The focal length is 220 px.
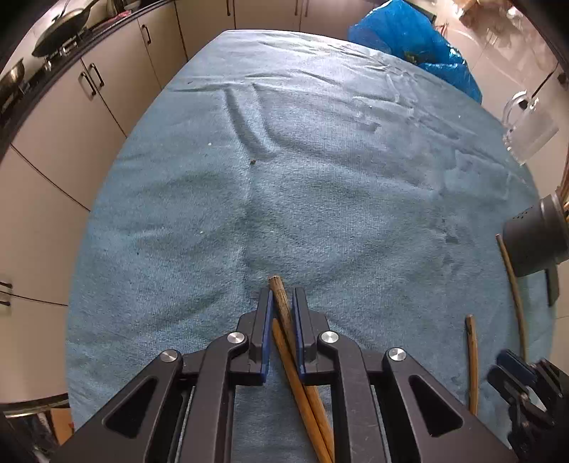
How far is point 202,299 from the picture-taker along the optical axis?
0.405 ft

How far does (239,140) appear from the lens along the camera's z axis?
163mm

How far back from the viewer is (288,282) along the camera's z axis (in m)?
0.130

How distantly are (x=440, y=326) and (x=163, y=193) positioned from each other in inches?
9.23

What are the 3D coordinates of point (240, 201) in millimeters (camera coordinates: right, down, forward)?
(-28, -25, 145)

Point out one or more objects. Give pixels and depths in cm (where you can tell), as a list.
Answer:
- blue plastic bag (409,39)
- blue towel (320,178): 15.5 cm
- clear glass mug (530,132)

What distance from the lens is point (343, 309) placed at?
0.127 metres

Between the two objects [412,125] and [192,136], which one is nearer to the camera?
[192,136]

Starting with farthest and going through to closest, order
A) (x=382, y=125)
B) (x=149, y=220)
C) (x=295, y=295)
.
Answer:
1. (x=382, y=125)
2. (x=149, y=220)
3. (x=295, y=295)

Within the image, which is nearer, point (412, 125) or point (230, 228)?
point (230, 228)

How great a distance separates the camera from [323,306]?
12.7cm

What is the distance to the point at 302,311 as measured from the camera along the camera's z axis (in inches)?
3.76

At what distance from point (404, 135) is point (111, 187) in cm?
28.5

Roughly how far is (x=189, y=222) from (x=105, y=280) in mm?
80

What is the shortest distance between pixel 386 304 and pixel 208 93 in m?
0.252

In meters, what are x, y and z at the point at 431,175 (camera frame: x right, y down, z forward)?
(0.144, -0.061, 0.169)

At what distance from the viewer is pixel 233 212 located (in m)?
0.142

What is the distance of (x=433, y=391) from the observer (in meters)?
0.044
